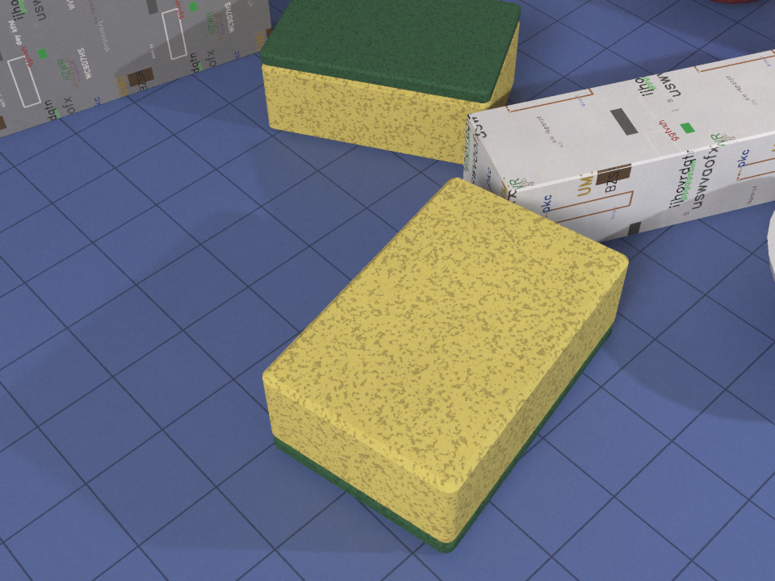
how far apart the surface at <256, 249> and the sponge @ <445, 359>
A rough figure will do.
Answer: 0.11 m
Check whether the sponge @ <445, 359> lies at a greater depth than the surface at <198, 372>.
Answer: No
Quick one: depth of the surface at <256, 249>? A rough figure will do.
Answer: 0.39 m
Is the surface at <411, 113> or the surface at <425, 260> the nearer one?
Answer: The surface at <425, 260>
